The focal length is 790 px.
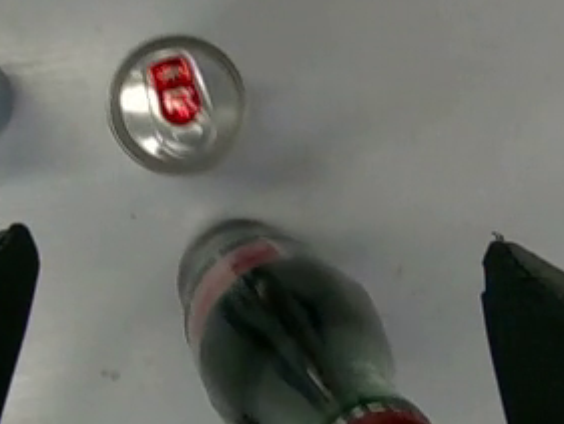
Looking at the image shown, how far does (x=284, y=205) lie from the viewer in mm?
429

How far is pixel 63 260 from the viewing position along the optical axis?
16.24 inches

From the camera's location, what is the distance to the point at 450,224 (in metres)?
0.45

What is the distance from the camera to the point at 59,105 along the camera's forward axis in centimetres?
40.7

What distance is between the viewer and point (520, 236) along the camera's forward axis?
453 millimetres

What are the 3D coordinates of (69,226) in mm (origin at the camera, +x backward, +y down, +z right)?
(-412, 7, -111)

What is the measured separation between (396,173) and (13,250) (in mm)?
320

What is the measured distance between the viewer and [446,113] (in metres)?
0.44

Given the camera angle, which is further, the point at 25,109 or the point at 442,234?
the point at 442,234

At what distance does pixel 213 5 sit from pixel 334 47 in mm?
69

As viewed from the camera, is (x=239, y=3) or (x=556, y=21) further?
(x=556, y=21)

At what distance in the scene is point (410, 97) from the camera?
437mm

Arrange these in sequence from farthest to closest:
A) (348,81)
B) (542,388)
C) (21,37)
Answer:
(348,81), (21,37), (542,388)

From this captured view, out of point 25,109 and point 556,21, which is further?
point 556,21

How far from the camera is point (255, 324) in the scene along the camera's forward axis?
0.22 metres

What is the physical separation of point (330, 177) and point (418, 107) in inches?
2.52

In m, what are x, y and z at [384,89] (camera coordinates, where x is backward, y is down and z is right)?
(-0.434, -0.068, 0.057)

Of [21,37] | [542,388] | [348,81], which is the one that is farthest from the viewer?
[348,81]

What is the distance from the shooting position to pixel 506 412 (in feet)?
0.45

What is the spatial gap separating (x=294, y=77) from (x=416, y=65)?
70mm

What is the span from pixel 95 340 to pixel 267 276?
0.20 m

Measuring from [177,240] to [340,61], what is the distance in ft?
0.43

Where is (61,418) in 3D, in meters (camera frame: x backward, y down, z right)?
(-0.418, 0.108, -0.115)
